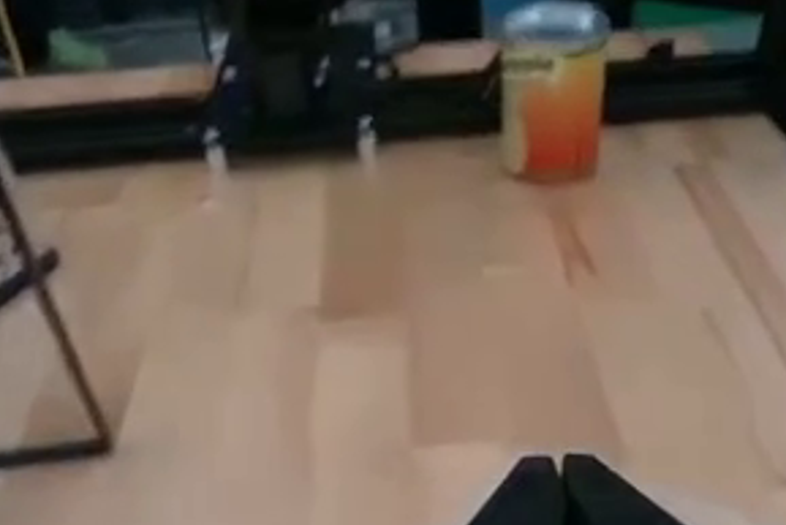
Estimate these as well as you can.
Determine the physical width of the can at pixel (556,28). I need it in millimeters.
63
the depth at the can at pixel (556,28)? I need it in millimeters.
535
